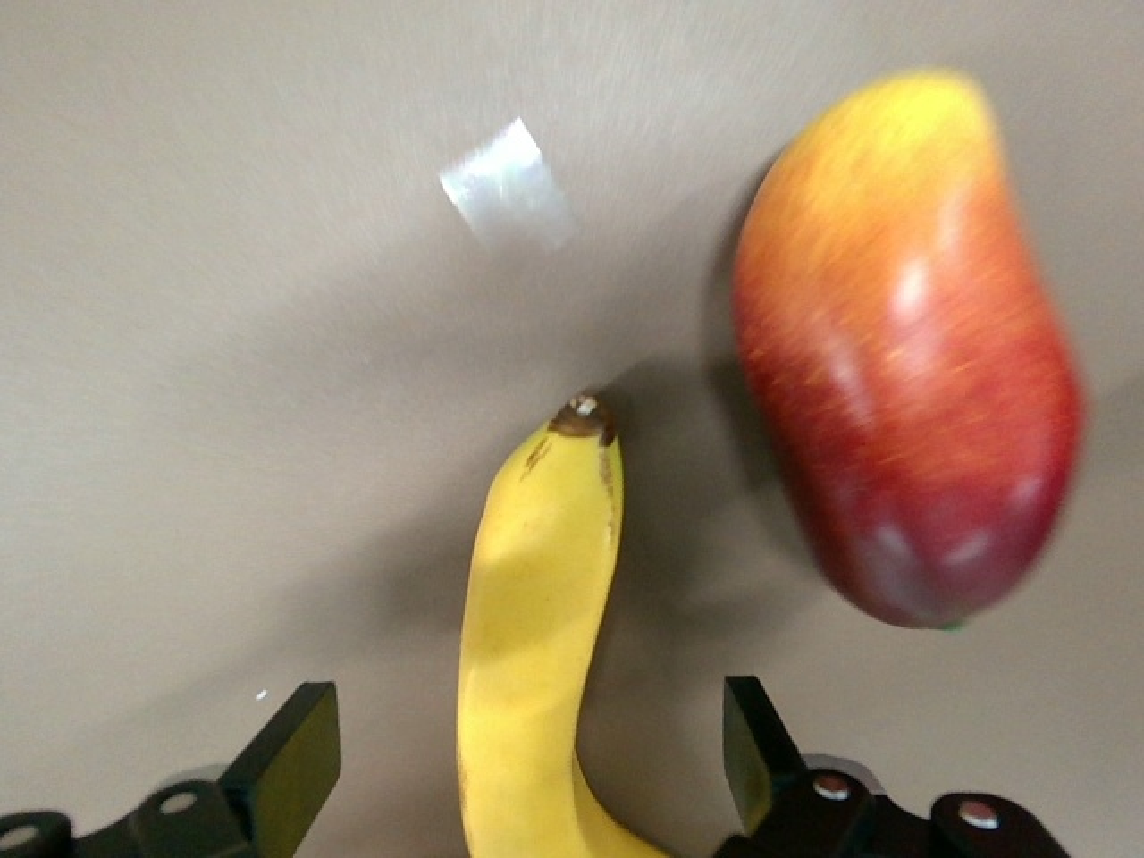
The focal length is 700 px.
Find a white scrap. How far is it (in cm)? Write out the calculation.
Position in the image: (510, 179)
Edge pixels: (477, 148), (550, 250)
Apparent size = sqrt((550 - 477)**2 + (250 - 148)**2) = 125 px
Physical size ~ 2.9 cm
Depth = focal length * physical size / apparent size = 700 * 2.9 / 125 = 16.2 cm
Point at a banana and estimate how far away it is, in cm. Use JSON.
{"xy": [538, 626], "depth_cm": 16.5}
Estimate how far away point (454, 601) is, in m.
0.201
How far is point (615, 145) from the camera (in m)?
0.166
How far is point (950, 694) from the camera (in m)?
0.214
